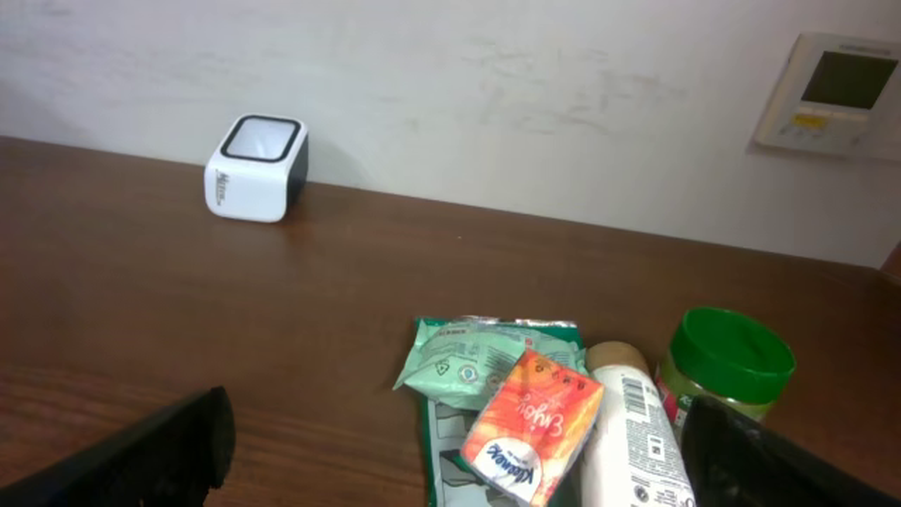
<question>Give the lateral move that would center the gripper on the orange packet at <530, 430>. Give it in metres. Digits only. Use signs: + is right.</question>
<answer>+0.044</answer>
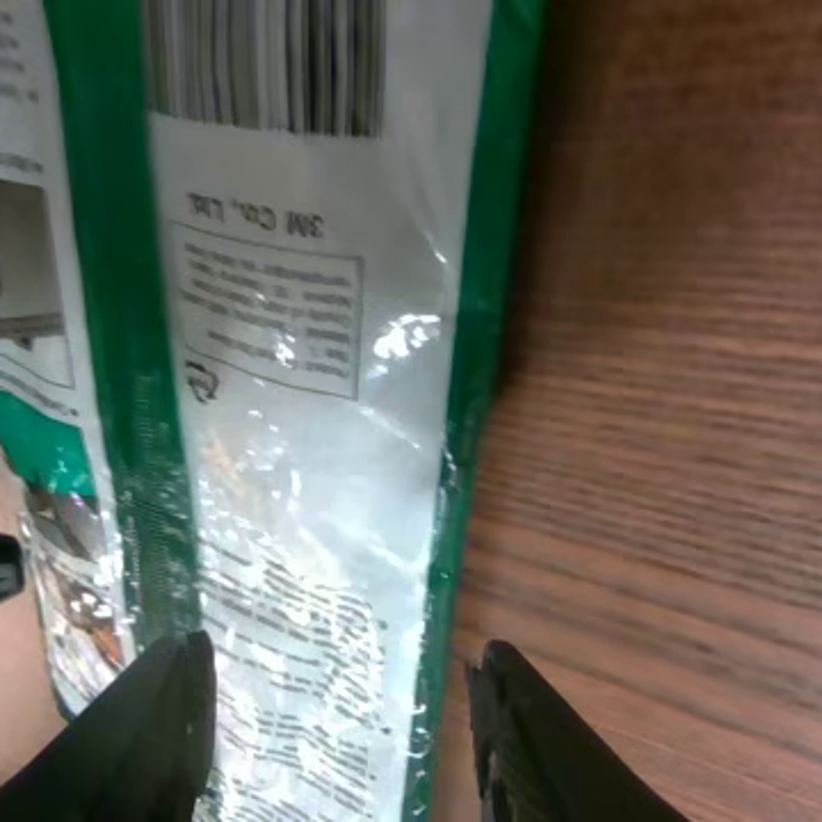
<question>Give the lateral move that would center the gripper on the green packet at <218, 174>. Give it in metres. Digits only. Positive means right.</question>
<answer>-0.015</answer>
